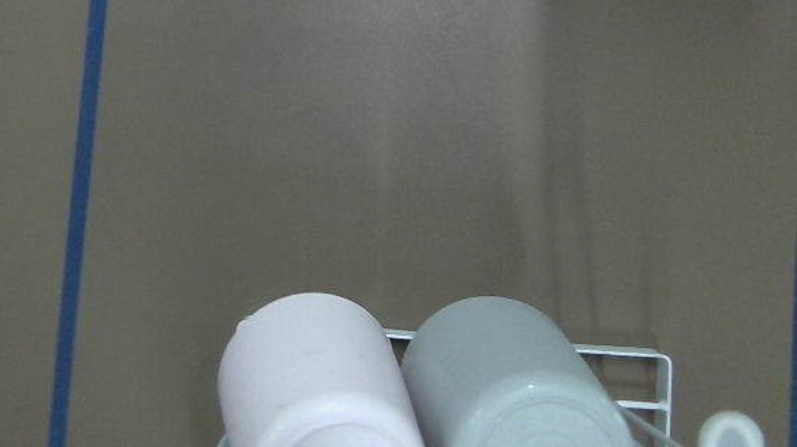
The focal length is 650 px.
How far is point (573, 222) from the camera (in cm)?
35.5
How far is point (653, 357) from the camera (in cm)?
34.3
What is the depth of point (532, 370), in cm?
20.1
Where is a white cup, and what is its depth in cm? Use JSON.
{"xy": [315, 405], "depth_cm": 19.7}
